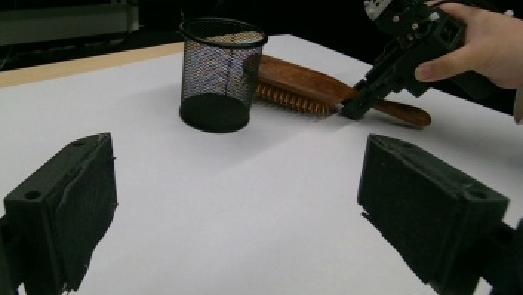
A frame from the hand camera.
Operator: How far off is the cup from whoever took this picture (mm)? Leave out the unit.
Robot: 291
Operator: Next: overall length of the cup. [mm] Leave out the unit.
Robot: 128
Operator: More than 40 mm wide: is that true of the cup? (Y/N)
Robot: Y.
